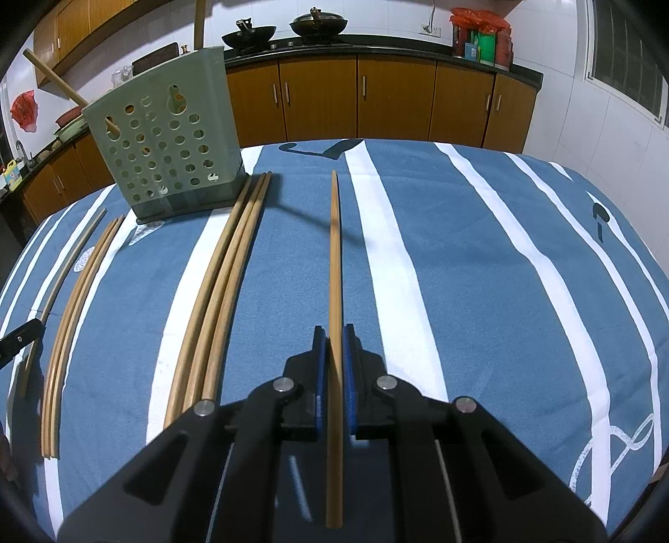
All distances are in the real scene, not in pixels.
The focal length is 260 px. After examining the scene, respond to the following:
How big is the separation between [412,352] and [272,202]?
168 mm

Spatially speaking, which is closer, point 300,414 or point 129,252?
point 300,414

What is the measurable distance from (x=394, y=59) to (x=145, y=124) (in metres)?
1.300

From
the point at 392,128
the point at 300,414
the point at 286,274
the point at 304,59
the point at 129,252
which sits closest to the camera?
the point at 300,414

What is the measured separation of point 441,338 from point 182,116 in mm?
235

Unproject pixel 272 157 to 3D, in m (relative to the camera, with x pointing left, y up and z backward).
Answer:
(0.072, 0.138, -0.281)

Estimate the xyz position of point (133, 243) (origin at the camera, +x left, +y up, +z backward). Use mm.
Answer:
(194, 28, -195)

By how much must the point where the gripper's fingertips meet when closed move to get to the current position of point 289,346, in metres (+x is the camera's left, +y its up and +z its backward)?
(0.024, -0.003, -0.002)

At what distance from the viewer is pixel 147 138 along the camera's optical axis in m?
0.150

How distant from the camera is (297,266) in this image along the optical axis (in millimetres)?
168

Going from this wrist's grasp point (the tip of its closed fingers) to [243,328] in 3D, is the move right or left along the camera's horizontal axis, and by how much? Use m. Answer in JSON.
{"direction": "left", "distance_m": 0.052}

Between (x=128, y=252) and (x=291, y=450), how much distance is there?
0.221 metres

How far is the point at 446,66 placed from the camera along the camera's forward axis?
0.916 m

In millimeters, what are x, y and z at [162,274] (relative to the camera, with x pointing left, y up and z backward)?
(131, -2, -167)

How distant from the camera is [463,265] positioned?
0.164m

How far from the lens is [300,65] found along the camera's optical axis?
3.067ft

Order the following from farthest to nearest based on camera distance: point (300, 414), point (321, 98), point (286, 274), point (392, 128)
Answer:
point (392, 128), point (321, 98), point (286, 274), point (300, 414)

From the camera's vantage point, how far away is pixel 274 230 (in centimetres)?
19.3

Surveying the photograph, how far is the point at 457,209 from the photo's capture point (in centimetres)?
20.9

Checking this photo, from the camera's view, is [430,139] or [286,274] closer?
[286,274]

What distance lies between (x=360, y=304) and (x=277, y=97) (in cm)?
131.3

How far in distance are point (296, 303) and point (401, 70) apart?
1367 mm

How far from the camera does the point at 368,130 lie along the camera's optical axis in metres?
1.239

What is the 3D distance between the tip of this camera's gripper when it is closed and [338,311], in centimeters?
1.9

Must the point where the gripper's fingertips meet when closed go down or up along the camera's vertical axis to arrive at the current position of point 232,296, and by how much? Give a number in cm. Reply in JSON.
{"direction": "up", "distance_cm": 2.1}

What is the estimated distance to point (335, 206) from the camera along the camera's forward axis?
205 mm

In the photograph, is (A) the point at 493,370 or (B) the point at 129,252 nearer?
(A) the point at 493,370
